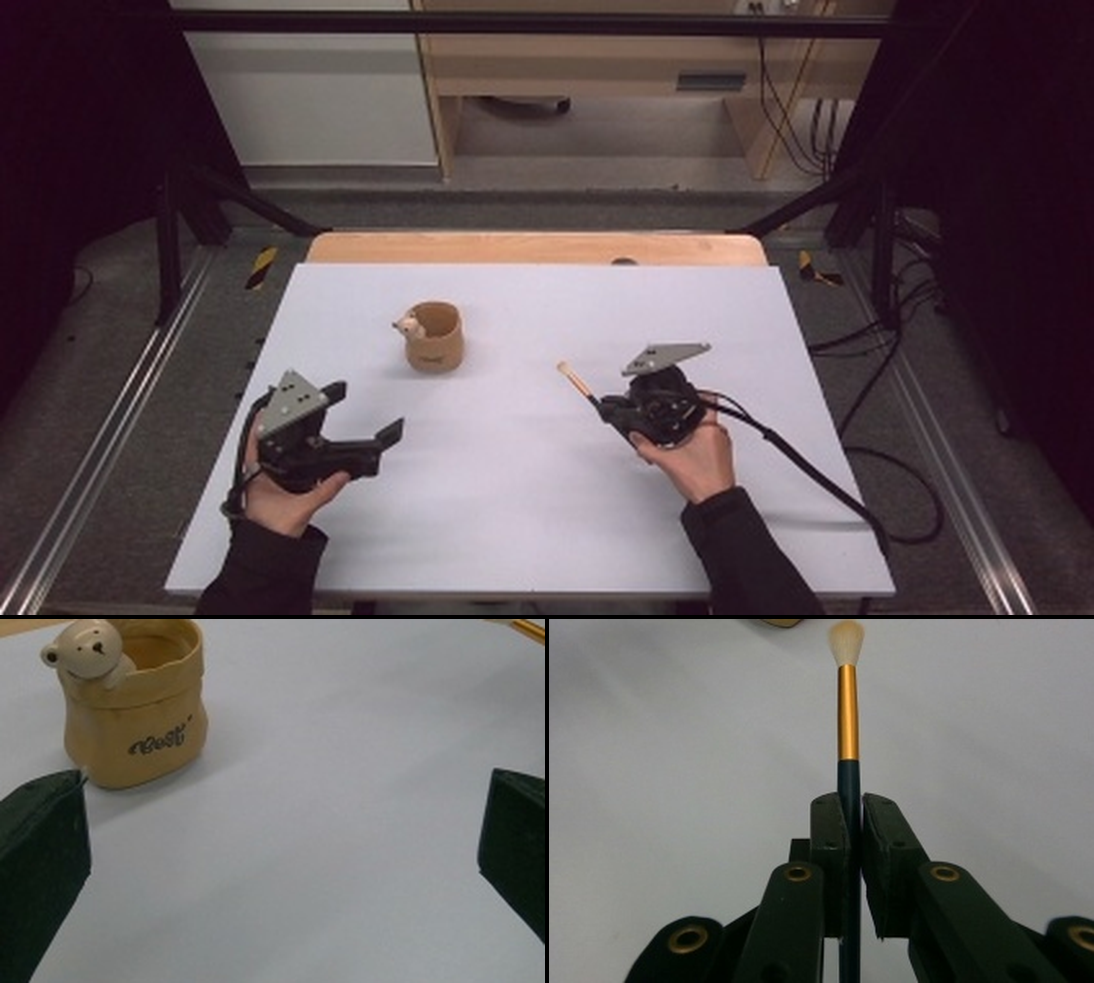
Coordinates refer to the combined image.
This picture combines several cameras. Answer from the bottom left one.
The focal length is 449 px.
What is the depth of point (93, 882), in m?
0.218
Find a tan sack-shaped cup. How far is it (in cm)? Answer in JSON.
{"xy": [135, 702], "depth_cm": 22.1}
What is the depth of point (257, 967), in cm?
19.2
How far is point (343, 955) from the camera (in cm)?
19.8
